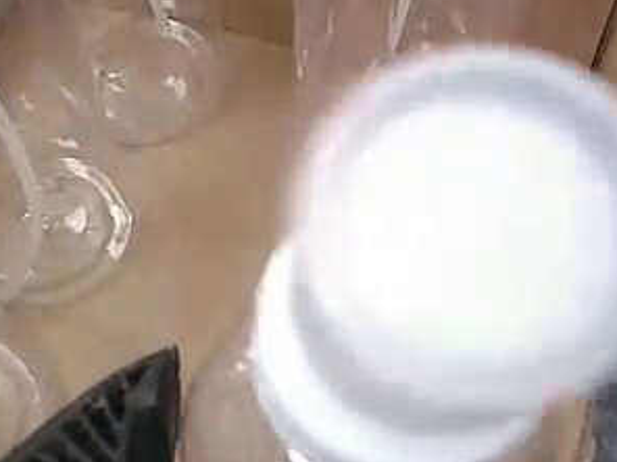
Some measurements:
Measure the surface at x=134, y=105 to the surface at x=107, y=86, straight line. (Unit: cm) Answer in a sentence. The segment joining the surface at x=134, y=105 and the surface at x=107, y=86 has a length of 1.0 centimetres.
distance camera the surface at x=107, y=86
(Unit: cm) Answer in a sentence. Relative to the camera, the surface at x=107, y=86 sits at a depth of 23.0 centimetres.
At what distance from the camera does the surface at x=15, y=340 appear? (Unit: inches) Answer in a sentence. The camera is separated from the surface at x=15, y=340 by 7.9 inches.
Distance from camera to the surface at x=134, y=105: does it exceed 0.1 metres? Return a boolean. True
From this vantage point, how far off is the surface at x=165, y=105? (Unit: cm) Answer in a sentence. The range from the camera to the surface at x=165, y=105 is 22.6 centimetres.
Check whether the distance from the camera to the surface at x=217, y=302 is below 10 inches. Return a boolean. True
